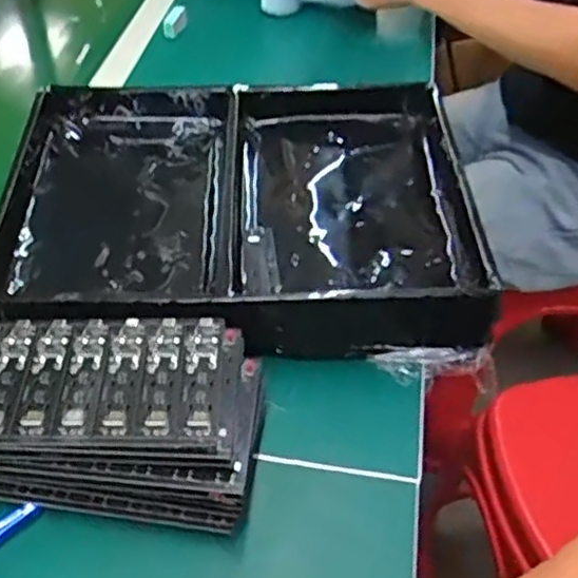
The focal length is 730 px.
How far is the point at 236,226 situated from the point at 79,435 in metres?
0.229

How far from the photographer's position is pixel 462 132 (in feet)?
3.610

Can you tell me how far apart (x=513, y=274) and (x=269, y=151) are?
45.6cm

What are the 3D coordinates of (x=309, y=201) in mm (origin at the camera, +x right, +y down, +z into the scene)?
(16, -73, 626)

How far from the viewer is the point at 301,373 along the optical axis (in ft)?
1.766

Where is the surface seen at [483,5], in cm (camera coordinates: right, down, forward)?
(21.1, -31.0, 84.3)

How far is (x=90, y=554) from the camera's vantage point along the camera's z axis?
0.437 m

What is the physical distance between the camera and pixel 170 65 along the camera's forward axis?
125.1cm

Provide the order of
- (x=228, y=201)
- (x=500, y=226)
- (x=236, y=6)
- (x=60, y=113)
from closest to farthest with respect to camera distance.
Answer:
(x=228, y=201)
(x=60, y=113)
(x=500, y=226)
(x=236, y=6)

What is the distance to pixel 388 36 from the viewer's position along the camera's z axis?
932 millimetres

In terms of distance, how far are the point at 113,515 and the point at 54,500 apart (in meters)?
0.038

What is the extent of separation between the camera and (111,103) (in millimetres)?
699

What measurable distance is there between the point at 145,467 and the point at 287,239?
9.05 inches

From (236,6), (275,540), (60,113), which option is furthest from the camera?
(236,6)

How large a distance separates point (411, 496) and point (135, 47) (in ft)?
3.472

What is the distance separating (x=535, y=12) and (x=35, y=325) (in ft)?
2.064

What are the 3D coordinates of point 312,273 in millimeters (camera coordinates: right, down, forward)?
(17, -12, 571)

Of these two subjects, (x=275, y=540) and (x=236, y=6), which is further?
(x=236, y=6)

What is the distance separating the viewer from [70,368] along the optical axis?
0.458 metres

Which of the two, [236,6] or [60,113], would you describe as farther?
[236,6]

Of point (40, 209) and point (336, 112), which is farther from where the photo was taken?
point (336, 112)

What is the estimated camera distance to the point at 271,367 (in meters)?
0.533

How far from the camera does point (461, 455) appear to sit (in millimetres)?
1250
